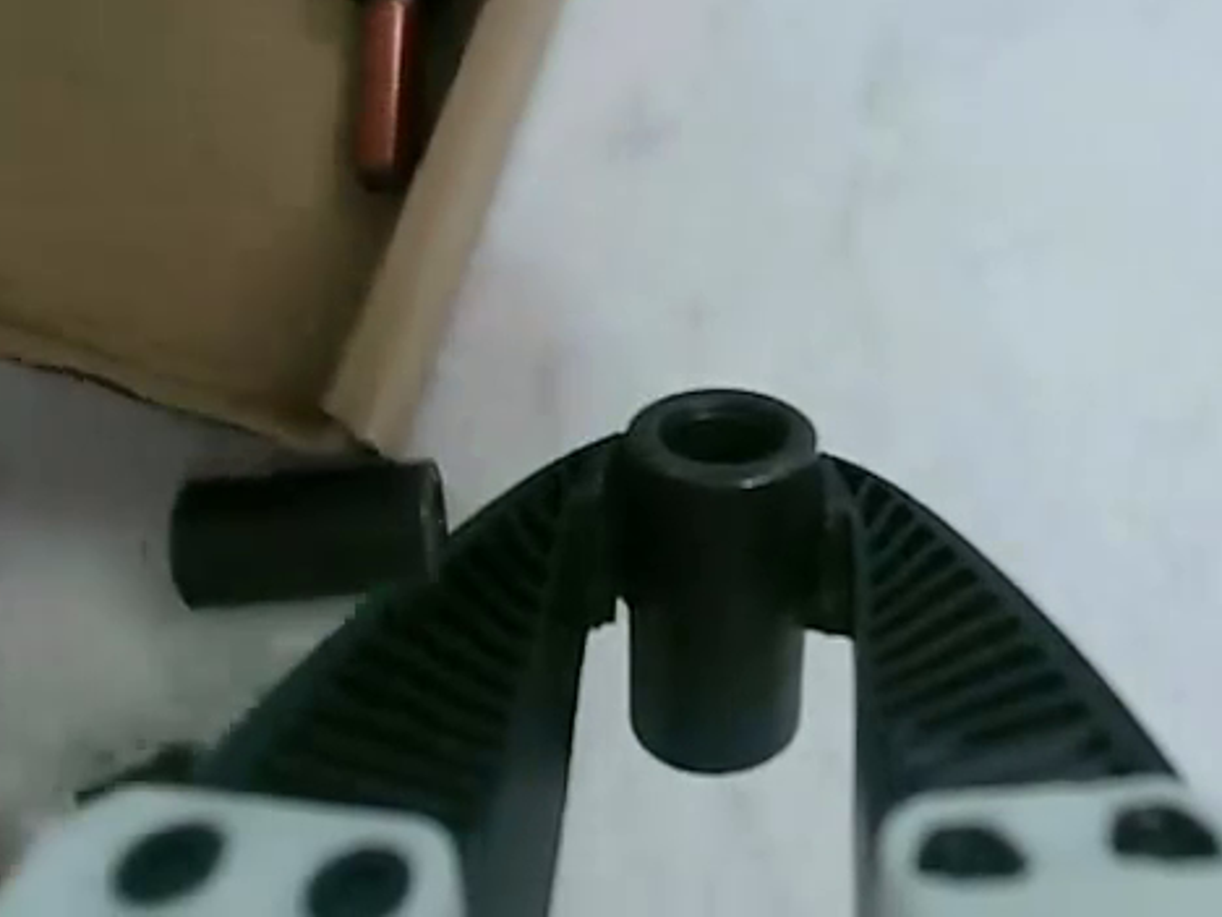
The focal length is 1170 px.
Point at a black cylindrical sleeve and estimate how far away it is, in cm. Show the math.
Pixel: (719, 578)
Opposite edges: (732, 390), (732, 772)
Apparent size = 772 - 390 = 382 px
Actual size ≈ 4.1 cm
Distance = focal length * actual size / apparent size = 1170 * 4.1 / 382 = 12.6 cm
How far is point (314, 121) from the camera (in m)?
0.18
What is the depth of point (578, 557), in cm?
11.1
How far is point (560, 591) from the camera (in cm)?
10.5
